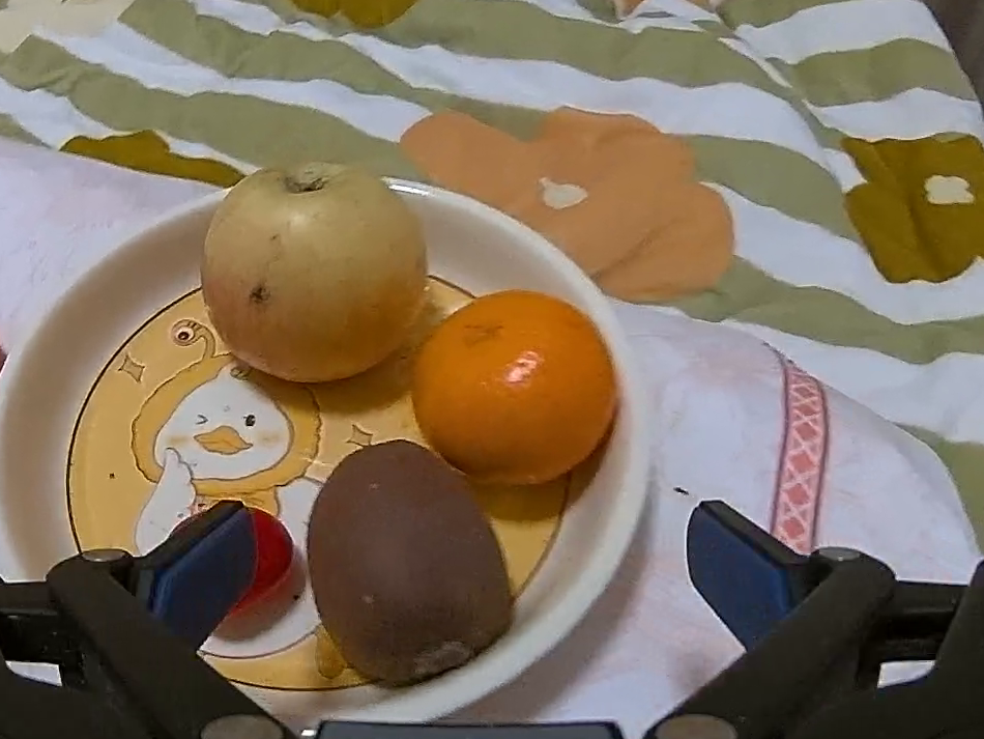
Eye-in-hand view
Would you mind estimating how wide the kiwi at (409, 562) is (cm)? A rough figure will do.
In reality, the kiwi at (409, 562) is 5 cm wide.
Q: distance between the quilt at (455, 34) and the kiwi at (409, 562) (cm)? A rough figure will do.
The estimated distance from the kiwi at (409, 562) to the quilt at (455, 34) is 67 cm.
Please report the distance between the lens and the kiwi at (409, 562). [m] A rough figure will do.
Measured from the camera, the kiwi at (409, 562) is 0.18 m away.
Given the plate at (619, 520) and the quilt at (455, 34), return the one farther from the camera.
Given the plate at (619, 520) and the quilt at (455, 34), the farther one from the lens is the quilt.
